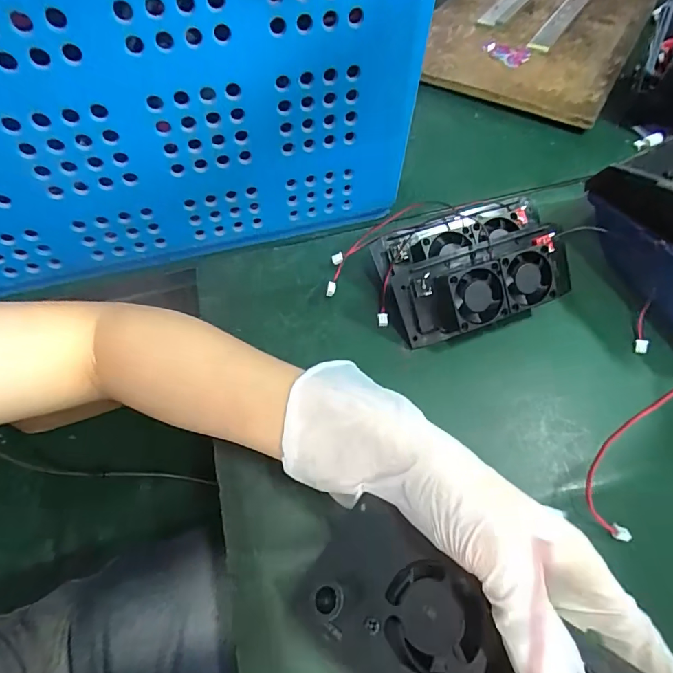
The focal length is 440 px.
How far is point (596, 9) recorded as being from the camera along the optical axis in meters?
0.59

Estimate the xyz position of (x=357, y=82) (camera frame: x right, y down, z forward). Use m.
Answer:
(0.013, -0.158, 0.274)

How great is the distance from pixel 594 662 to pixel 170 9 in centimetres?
32.1

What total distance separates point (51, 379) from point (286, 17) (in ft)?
0.77

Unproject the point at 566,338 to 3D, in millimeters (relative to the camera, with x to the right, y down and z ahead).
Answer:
(166, 2, 315)

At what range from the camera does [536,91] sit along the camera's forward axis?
1.531 ft

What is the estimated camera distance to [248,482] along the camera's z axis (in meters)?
0.25

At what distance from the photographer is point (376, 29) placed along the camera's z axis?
0.823 ft

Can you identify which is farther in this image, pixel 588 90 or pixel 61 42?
pixel 588 90

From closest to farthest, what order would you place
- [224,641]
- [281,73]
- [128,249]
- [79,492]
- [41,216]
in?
[281,73] < [41,216] < [128,249] < [224,641] < [79,492]

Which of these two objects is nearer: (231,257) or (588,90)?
(231,257)

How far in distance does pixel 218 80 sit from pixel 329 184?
110mm

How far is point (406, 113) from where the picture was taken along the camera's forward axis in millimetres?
306

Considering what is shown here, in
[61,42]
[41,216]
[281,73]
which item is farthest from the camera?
[41,216]

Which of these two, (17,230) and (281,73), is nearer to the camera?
(281,73)

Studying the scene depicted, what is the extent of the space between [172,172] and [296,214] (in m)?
0.10

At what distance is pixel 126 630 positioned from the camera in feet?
1.24

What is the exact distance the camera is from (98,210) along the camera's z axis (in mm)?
297

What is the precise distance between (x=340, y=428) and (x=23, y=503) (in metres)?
1.05

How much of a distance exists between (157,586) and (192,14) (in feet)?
1.44

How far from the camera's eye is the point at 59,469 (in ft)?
3.16

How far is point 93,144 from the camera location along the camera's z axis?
0.26 m

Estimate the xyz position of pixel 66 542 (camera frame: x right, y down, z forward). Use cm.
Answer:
(-56.1, 42.9, 91.5)
